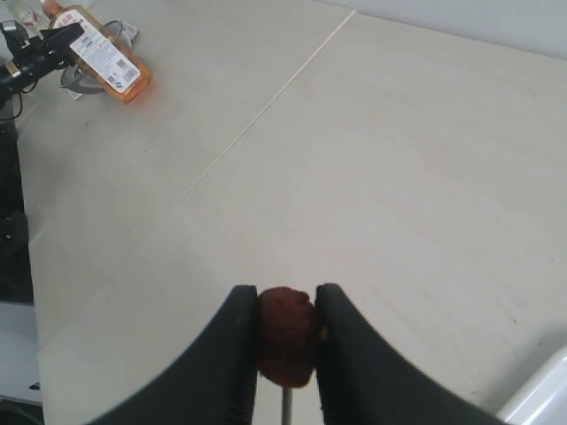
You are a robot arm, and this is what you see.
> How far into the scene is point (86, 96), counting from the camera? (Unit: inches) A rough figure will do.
46 inches
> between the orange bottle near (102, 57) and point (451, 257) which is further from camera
the orange bottle near (102, 57)
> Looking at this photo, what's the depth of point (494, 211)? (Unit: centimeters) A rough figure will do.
38 centimeters
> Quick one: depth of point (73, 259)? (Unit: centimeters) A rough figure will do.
75 centimeters
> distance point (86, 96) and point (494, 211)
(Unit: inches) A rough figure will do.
43 inches
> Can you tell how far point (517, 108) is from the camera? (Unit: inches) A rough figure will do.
17 inches
